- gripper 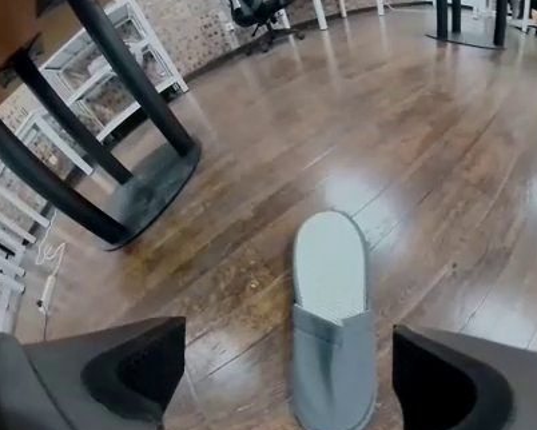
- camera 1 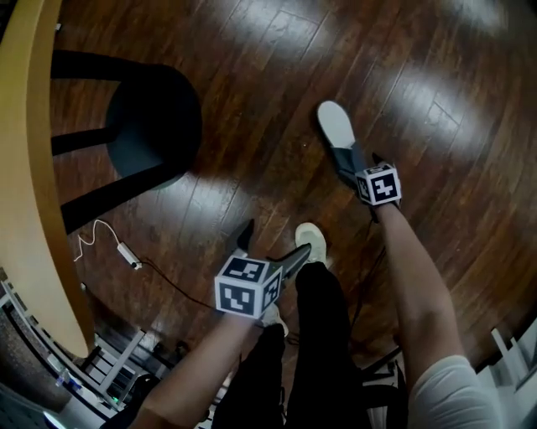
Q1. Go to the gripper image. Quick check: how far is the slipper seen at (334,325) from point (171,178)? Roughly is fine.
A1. It comes to 69 cm.

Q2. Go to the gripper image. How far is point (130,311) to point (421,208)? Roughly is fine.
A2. 65 cm or so.

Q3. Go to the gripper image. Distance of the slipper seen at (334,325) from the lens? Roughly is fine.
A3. 21 cm or so.

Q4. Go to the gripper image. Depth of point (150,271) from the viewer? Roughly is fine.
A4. Somewhere near 46 cm.

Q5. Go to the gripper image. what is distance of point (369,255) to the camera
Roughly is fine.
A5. Estimated at 28 cm.

